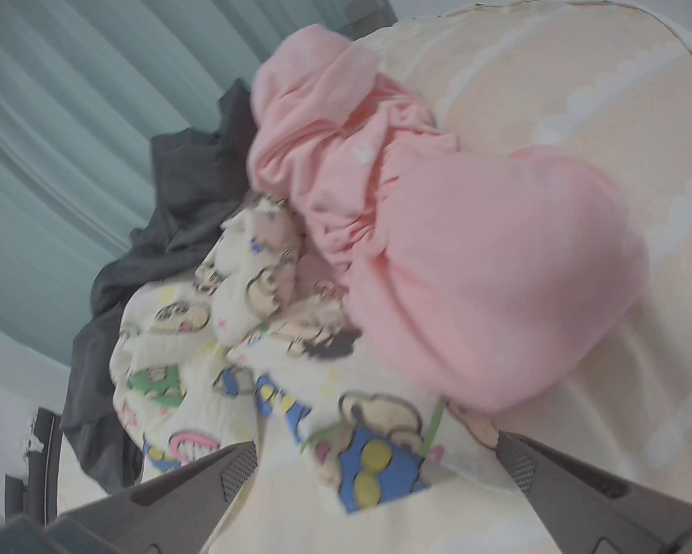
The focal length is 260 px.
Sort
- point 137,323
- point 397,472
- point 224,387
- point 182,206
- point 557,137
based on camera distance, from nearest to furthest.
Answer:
1. point 397,472
2. point 557,137
3. point 224,387
4. point 137,323
5. point 182,206

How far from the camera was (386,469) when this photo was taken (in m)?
0.08

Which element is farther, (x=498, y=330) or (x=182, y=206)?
(x=182, y=206)

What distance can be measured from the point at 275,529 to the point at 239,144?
10.06 inches

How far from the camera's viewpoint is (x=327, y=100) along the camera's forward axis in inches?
5.18

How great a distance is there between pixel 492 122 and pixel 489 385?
5.87 inches

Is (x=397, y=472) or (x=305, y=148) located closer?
(x=397, y=472)

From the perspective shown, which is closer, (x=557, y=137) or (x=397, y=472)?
(x=397, y=472)

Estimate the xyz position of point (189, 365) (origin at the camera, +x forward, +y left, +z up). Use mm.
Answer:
(155, 109, -57)

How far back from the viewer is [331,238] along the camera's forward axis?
17.0 cm

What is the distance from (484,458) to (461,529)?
0.04 metres

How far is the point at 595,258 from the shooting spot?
76 mm

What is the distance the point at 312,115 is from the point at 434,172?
0.07 m

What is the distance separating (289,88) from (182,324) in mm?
161

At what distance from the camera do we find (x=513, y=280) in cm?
8.6

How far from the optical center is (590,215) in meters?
0.08

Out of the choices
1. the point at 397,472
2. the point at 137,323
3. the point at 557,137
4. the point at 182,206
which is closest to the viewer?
the point at 397,472

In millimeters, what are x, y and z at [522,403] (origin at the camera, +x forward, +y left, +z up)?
(89, -79, -55)

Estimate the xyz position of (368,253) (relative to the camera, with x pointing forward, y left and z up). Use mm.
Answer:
(142, -12, 13)

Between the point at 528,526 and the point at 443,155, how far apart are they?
0.583ft

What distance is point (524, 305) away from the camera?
8.4cm

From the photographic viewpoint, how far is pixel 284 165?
0.522 ft

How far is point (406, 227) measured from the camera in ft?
0.40
